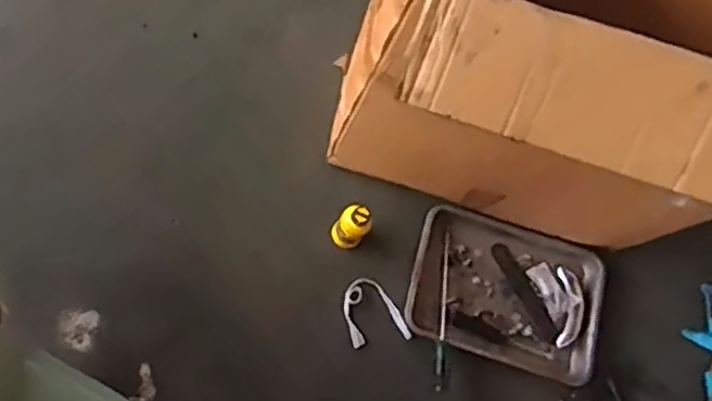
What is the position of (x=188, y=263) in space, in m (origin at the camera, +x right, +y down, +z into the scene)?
(-0.346, 0.130, 1.369)

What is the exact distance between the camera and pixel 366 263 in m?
1.491

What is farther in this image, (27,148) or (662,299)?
(662,299)

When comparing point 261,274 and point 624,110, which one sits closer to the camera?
point 624,110

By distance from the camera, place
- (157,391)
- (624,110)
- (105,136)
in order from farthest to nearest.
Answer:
(105,136), (157,391), (624,110)

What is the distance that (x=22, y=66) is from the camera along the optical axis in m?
1.360

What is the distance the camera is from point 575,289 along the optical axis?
152.1 centimetres

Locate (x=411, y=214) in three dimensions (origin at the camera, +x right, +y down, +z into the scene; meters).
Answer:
(0.109, 0.029, 1.518)

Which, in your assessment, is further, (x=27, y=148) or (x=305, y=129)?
(x=305, y=129)

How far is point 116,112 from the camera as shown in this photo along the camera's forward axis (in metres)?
1.445

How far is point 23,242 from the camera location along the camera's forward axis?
140.1cm

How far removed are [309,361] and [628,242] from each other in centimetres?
66.7

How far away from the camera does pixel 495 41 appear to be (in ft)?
2.928

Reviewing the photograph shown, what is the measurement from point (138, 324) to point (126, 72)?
552 millimetres

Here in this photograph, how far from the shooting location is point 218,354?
1338 mm

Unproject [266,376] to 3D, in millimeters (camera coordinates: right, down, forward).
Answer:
(-180, 342, 1339)

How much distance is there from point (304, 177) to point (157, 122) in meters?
0.353

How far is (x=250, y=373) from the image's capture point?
4.389 feet

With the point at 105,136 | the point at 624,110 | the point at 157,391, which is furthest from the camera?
the point at 105,136

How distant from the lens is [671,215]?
55.65 inches

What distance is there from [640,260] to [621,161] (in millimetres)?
701

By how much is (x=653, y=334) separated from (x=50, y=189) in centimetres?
127.7

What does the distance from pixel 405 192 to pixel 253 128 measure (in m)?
0.364
